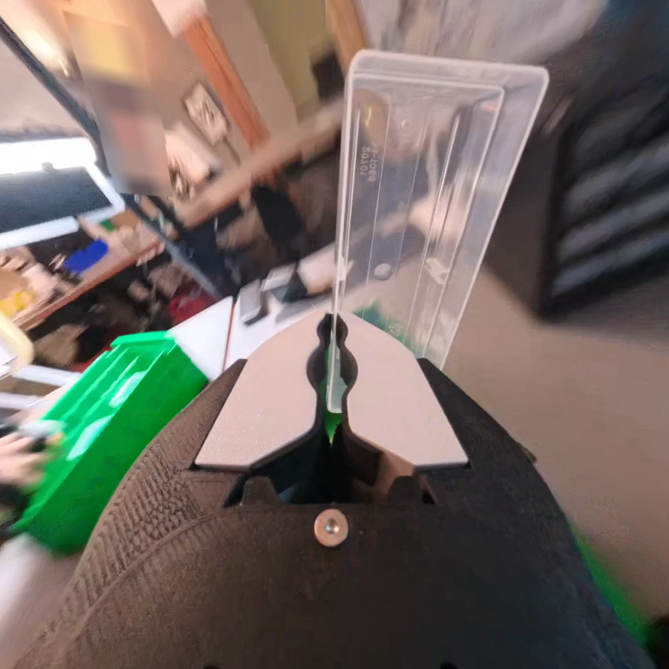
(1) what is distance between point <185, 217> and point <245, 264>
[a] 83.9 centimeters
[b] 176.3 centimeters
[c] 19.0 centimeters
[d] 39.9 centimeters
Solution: [a]
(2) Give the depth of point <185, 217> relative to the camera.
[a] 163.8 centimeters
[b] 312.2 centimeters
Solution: [a]
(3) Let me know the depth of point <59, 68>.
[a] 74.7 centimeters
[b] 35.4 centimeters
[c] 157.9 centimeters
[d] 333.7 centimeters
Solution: [d]
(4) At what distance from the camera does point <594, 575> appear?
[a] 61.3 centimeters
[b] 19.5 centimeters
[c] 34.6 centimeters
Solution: [b]
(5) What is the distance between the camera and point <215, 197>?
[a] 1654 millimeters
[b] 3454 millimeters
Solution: [a]
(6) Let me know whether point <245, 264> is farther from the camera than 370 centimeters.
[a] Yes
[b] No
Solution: [b]
